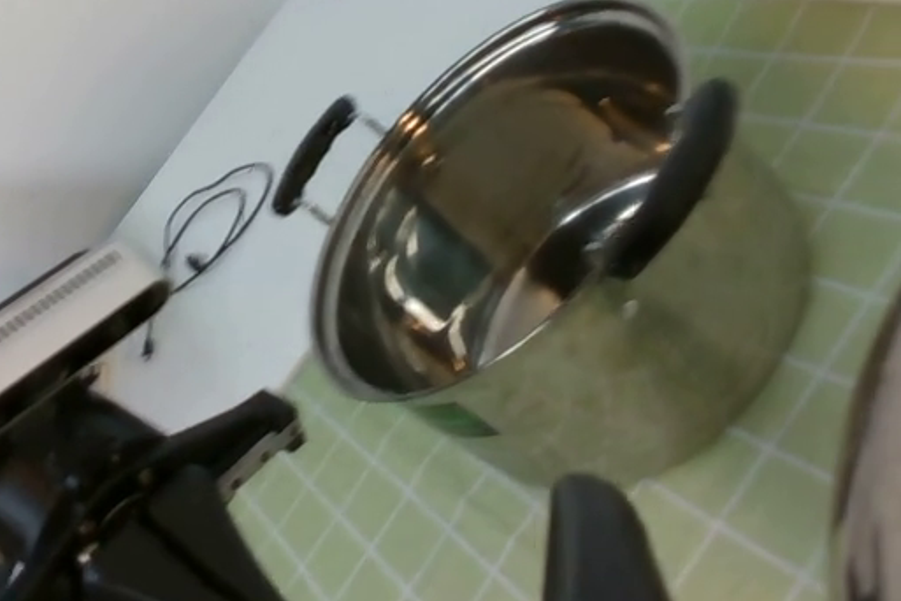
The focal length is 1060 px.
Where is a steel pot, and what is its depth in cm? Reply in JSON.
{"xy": [562, 269], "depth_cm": 61.9}
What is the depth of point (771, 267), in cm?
48.2
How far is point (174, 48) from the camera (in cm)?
147.1
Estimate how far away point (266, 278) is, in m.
0.94
